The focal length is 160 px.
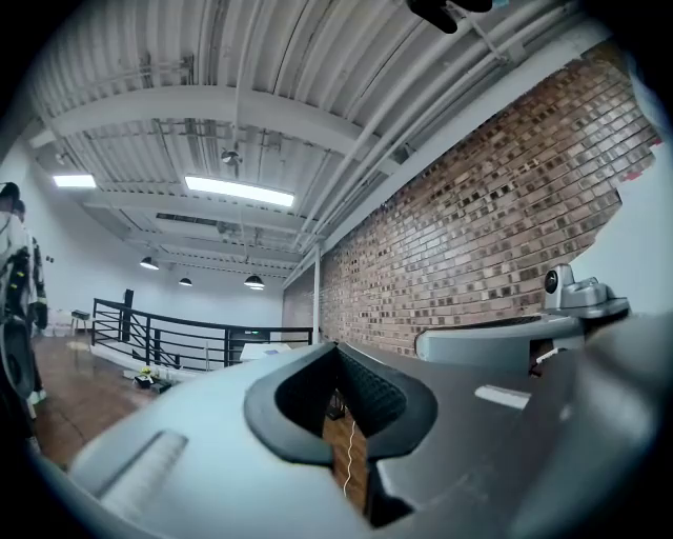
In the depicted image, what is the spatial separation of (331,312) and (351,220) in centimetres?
143.2

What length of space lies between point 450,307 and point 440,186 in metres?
0.896

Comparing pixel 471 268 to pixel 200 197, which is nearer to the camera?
pixel 471 268

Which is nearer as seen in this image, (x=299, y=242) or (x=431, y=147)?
(x=431, y=147)

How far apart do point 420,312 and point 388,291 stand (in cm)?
38.5

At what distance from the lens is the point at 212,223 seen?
8.170 ft

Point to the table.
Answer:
(265, 348)

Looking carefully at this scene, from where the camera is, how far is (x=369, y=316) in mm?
1620

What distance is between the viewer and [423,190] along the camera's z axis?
116.8cm

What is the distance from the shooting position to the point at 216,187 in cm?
129.6

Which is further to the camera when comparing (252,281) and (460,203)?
(252,281)

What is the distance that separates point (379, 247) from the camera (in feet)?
5.358

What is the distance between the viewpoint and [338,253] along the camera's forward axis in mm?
2535

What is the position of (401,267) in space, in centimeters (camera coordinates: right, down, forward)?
(55.9, 1.1, 132.6)

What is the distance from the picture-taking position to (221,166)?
1.652m

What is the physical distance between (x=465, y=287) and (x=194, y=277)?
7629mm

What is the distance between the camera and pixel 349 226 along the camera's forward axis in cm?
227.7

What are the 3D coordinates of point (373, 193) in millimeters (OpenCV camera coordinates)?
(452, -898, 1817)
